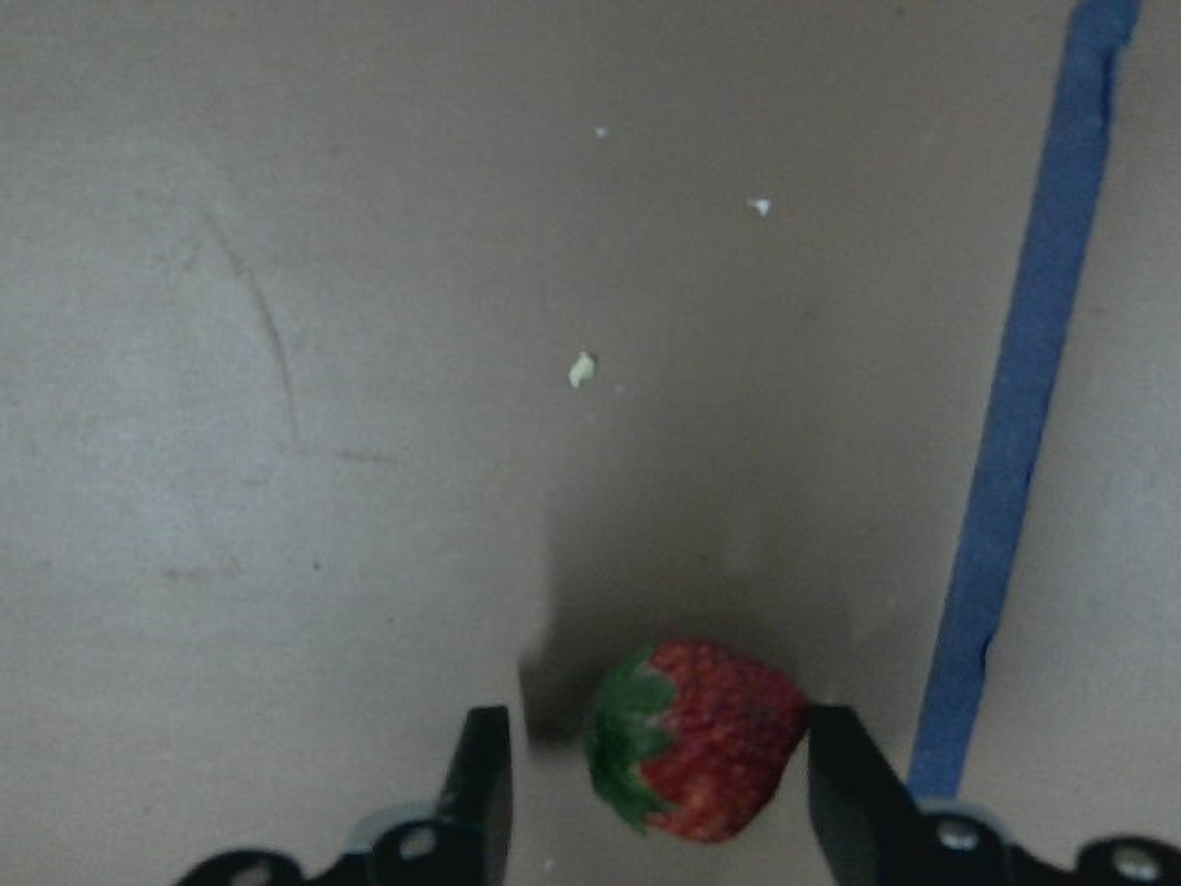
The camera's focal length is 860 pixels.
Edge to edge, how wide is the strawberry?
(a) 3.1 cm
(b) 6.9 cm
(a)
